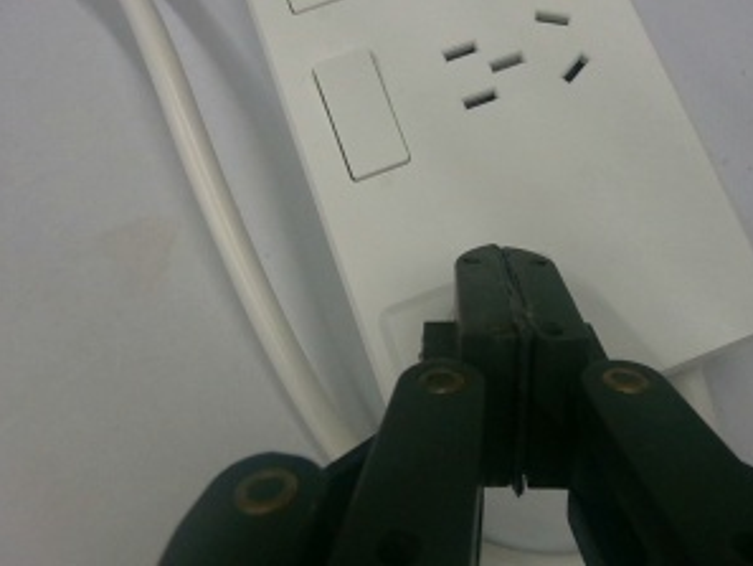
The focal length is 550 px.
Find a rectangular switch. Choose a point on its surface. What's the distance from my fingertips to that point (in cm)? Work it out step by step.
Where the fingertips would meet: at (494, 292), depth ~ 11.2 cm
Rectangular switch: at (348, 77), depth ~ 12.5 cm
Forward = object depth - fingertip depth = 12.5 - 11.2 = 1.3 cm
Right of the fingertips ~ -3.2 cm
Down from the fingertips ~ -4.8 cm
Straight-line distance = sqrt(forward**2 + right**2 + down**2) = sqrt(1.3**2 + (-3.2)**2 + (-4.8)**2) = 5.9 cm
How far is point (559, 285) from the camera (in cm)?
8.6
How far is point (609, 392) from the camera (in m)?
0.067
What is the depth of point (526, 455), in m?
0.075
